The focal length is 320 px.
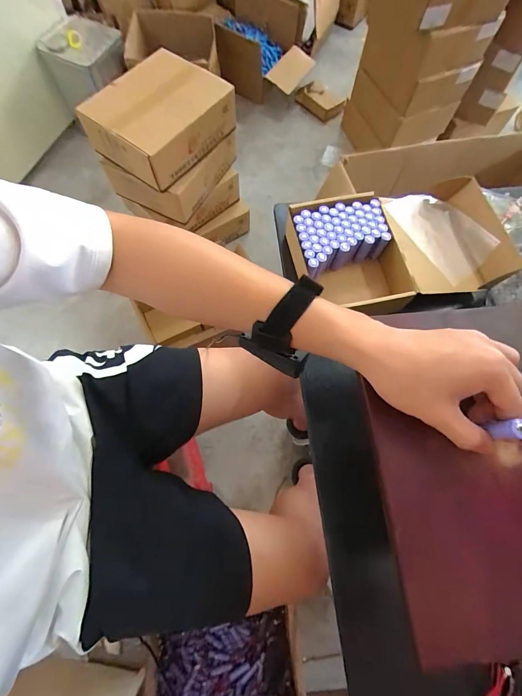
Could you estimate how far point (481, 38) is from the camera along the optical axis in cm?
104.6

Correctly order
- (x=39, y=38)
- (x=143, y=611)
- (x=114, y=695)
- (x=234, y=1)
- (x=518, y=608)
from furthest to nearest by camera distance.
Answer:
1. (x=234, y=1)
2. (x=39, y=38)
3. (x=114, y=695)
4. (x=143, y=611)
5. (x=518, y=608)

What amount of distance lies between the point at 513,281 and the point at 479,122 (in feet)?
4.84

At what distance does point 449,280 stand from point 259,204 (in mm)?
993

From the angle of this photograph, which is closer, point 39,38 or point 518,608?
point 518,608

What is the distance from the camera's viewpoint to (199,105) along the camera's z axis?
2.855ft

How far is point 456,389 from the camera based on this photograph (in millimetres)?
230

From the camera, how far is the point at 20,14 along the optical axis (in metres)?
1.10

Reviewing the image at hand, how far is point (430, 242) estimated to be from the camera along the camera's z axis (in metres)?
0.45

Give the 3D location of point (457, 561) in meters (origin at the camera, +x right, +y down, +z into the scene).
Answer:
(0.153, 0.167, 0.248)

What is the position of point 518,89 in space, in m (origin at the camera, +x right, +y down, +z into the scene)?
(1.357, -1.361, 1.673)

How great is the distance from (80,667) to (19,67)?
192.2cm

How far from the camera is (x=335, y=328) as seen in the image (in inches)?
9.82

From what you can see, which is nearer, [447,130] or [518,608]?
[518,608]

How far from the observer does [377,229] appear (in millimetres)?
439

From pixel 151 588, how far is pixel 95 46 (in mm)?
1629

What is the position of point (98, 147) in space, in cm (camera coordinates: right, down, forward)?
(-45.6, -56.4, 89.4)

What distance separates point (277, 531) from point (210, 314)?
379 mm

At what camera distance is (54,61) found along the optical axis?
114.5cm

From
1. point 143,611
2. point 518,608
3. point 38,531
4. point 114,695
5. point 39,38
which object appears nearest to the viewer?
point 518,608

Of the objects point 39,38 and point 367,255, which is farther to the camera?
point 39,38

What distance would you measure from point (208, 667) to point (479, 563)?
0.79 m

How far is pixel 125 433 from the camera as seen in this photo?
45.1cm
